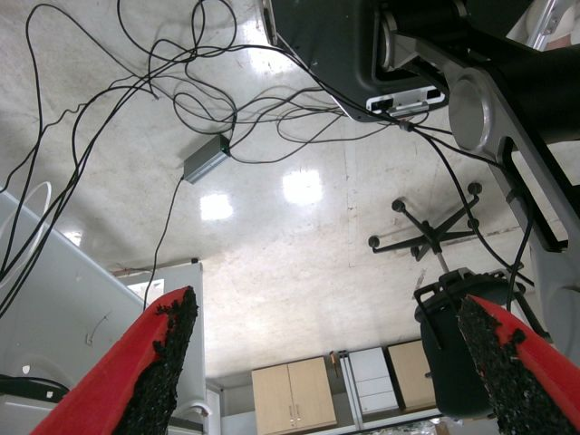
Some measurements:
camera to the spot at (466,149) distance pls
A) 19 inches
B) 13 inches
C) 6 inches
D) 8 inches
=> A
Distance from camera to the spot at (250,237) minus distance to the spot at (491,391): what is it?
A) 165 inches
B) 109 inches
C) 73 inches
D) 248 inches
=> C
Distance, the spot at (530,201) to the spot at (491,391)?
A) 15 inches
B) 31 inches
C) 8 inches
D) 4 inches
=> A
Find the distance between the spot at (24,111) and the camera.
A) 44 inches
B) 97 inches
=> A
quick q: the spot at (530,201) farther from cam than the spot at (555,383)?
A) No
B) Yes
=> B
